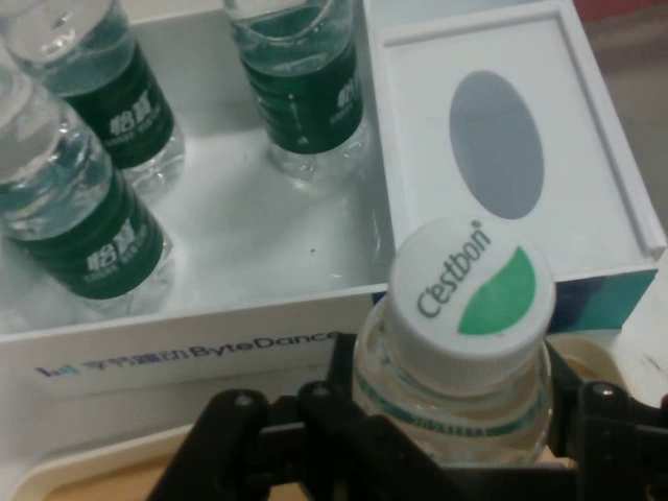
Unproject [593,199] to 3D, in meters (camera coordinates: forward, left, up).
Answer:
(0.275, -0.112, 0.022)

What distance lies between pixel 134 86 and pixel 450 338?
272 mm

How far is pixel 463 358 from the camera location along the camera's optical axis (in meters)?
0.119

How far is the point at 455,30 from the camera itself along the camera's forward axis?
330mm

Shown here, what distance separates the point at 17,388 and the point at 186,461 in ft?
0.953

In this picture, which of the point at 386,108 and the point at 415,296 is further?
the point at 386,108

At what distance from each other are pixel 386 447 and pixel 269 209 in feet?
0.956

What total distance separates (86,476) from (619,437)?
265 mm

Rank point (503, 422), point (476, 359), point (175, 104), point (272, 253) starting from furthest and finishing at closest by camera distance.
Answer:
1. point (175, 104)
2. point (272, 253)
3. point (503, 422)
4. point (476, 359)

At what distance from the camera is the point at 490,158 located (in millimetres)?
295

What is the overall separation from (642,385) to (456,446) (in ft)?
0.664

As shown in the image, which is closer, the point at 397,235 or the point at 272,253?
the point at 397,235

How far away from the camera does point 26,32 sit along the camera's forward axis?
0.291m

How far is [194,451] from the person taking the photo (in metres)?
0.112

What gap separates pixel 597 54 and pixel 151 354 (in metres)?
1.055

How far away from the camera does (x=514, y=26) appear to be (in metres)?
0.328

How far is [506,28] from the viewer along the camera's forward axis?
0.328 metres

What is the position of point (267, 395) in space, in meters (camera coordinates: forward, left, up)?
(0.328, 0.035, -0.076)

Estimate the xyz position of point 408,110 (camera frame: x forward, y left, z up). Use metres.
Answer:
(0.314, -0.037, 0.069)

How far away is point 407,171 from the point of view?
297mm

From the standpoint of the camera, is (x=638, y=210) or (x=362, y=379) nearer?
(x=362, y=379)

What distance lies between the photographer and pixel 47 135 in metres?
0.254

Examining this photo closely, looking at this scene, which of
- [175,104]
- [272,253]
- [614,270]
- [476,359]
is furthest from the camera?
[175,104]
